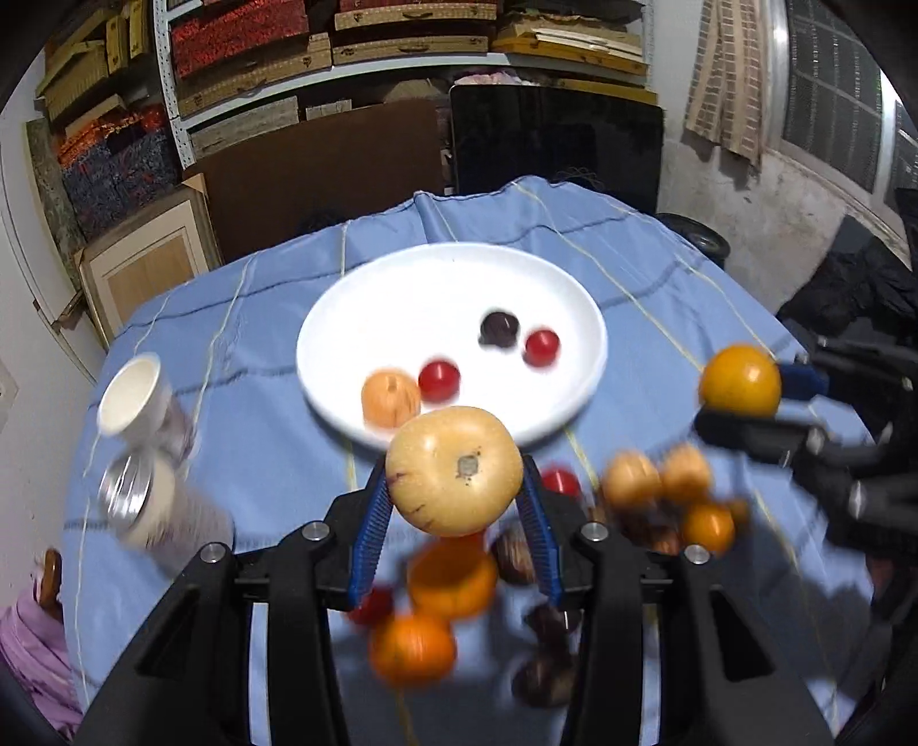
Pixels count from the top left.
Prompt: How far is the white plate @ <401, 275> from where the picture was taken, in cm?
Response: About 35.8 cm

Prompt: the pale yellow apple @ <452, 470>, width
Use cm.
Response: About 4.1 cm

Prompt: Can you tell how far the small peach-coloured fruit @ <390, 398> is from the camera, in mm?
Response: About 229 mm

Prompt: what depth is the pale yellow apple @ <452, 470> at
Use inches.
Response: About 3.8 in

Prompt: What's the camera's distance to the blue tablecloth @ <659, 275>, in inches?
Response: About 14.4 in

